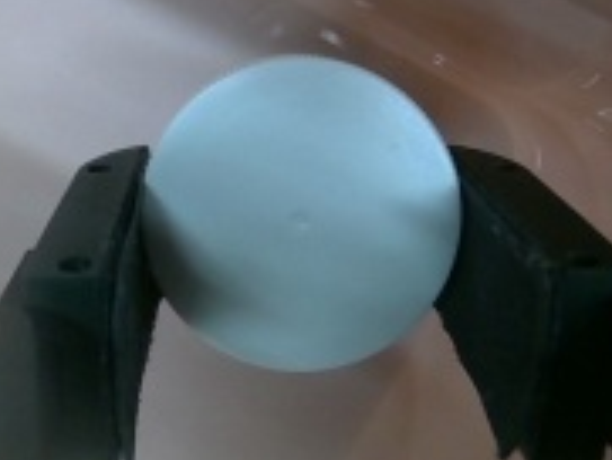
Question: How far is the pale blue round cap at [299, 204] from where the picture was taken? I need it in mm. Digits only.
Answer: 91

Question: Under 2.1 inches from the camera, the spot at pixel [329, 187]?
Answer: No.

